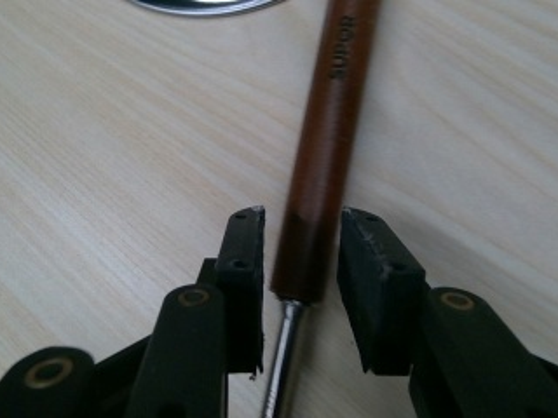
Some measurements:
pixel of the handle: (x=332, y=112)
